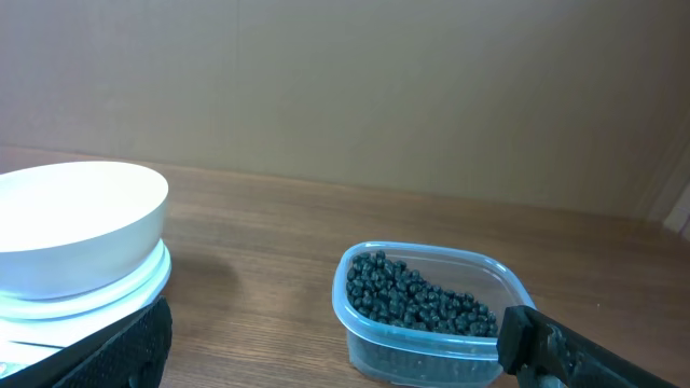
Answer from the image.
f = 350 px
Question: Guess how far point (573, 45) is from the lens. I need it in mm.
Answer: The camera is 522mm from point (573, 45).

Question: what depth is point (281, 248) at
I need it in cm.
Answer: About 44cm.

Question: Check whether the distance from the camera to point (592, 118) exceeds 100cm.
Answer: No

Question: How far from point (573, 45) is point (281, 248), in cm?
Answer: Close to 52cm.

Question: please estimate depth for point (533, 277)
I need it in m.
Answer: Close to 0.44m.

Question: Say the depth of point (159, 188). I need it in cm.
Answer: Somewhere near 35cm.

